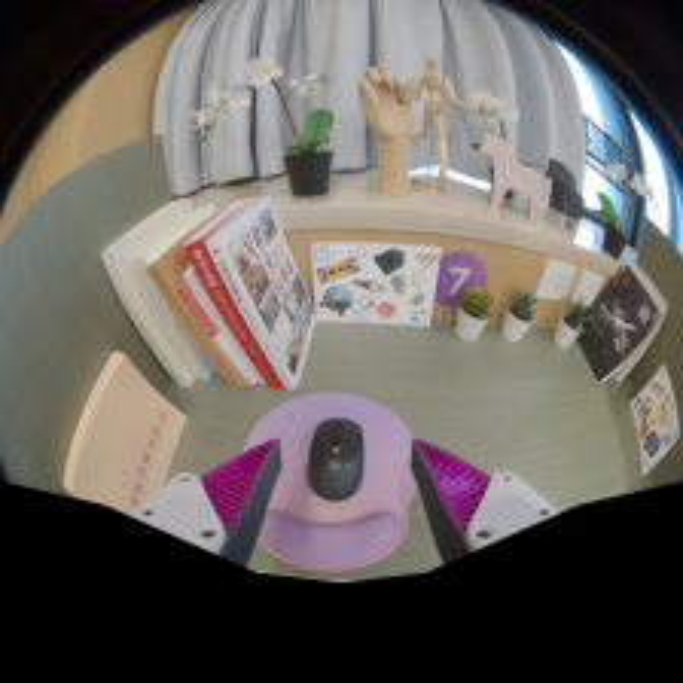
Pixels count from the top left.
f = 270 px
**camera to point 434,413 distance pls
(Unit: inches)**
14.0 inches

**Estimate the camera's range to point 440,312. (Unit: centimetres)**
48.7 centimetres

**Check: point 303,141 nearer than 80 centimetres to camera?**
yes

